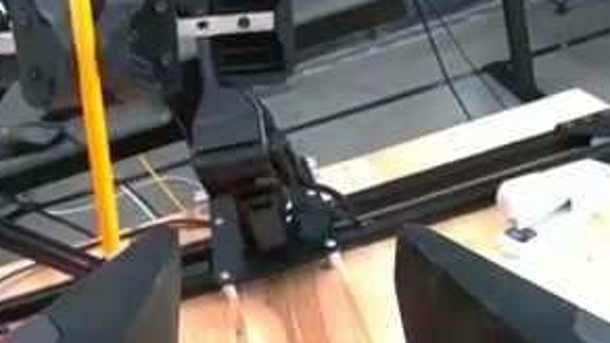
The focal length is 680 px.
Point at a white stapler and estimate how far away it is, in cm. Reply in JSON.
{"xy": [550, 199], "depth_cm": 59.9}
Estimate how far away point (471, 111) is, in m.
2.823
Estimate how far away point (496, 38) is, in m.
3.423
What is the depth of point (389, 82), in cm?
334.7
